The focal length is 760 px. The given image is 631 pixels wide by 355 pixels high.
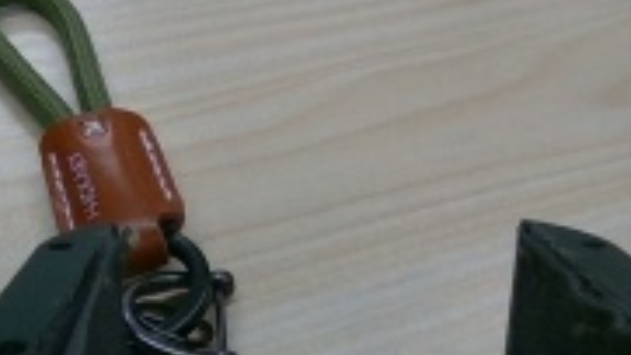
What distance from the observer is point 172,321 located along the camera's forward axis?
132 mm

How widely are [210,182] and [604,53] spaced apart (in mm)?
125

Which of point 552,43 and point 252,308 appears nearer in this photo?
point 252,308

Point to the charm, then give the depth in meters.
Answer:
(99, 175), 0.150 meters

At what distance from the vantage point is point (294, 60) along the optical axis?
203 mm

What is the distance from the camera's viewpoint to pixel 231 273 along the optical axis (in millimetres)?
147

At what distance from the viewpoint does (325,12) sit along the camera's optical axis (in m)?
0.220

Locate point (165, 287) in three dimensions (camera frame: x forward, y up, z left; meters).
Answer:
(0.139, -0.021, 0.028)

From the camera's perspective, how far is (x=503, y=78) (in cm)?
21.0

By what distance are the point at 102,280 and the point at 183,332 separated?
0.051 m

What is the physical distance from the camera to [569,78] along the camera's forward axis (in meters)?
0.214

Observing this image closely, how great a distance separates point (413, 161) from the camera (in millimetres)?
182

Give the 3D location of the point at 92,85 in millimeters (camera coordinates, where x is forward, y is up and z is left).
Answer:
(177, 22, 53)

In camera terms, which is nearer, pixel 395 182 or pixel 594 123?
pixel 395 182

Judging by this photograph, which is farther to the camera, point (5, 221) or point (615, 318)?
point (5, 221)

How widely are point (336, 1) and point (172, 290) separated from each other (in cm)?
11.6

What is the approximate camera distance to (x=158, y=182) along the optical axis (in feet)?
0.496

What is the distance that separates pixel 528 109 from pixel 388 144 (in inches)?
1.67
